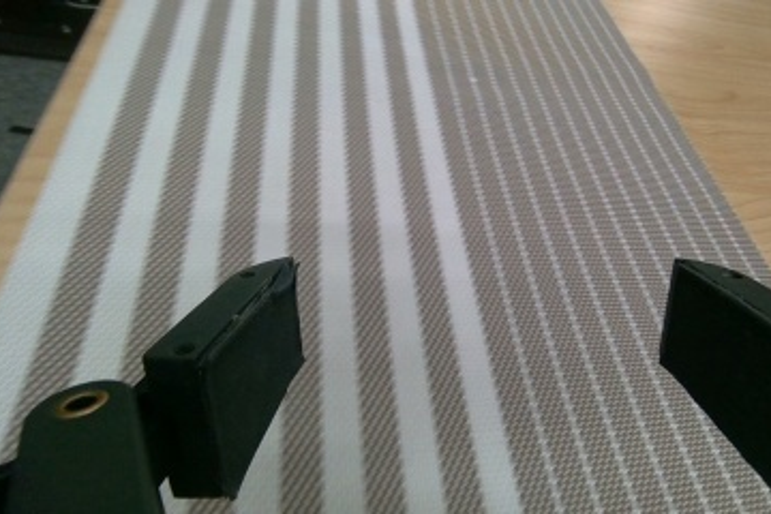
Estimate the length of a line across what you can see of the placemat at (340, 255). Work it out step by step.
Actual size ≈ 29.8 cm
Opposite edges: (18, 255), (759, 255)
Size in the image = 759 − 18 = 741 px
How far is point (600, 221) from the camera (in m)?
0.212
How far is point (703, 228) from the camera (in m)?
0.227
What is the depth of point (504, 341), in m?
0.166
